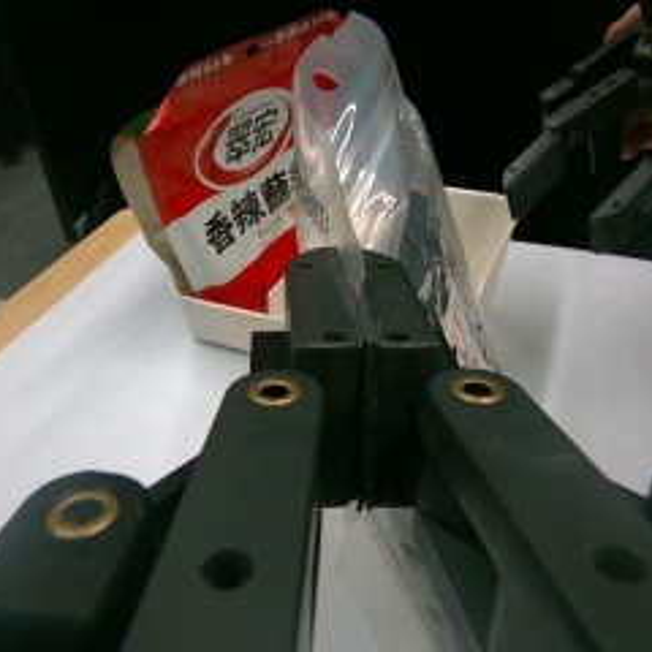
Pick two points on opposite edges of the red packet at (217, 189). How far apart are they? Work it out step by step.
True span ≈ 17.2 cm
Opposite edges: (196, 297), (247, 39)
Apparent span = √((247 - 196)² + (297 - 39)²) = 263 px
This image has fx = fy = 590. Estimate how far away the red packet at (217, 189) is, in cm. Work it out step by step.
Depth = focal length × true span / apparent span = 590 × 17.2 / 263 = 38.6 cm
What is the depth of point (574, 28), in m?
0.830
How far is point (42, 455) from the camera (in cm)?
39.1
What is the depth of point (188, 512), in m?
0.057
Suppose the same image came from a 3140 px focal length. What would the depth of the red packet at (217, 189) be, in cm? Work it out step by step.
Depth = focal length × true span / apparent span = 3140 × 17.2 / 263 = 205.4 cm
